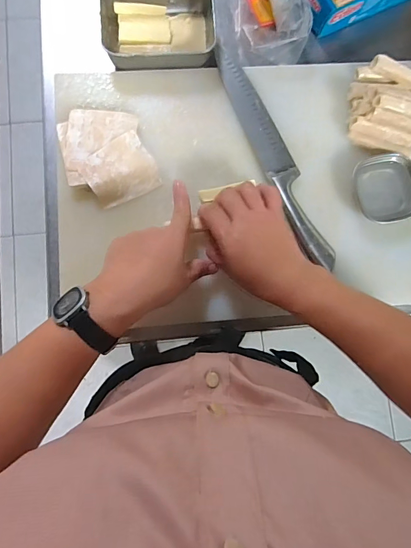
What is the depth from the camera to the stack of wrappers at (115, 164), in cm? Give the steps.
Opposite edges: (62, 159), (154, 159)
Physical size parallel to the image plane ≈ 10.5 cm
Size in pixels = 154 - 62 = 92 px
Focal length ≈ 380 px
Depth = focal length * physical size / size in pixels = 380 * 10.5 / 92 = 43.4 cm
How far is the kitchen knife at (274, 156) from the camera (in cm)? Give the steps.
Opposite edges: (216, 43), (330, 271)
Physical size parallel to the image plane ≈ 30.1 cm
Size in pixels = sqrt((330 - 216)^2 + (271 - 43)^2) = 255 px
Depth = focal length * physical size / size in pixels = 380 * 30.1 / 255 = 44.9 cm
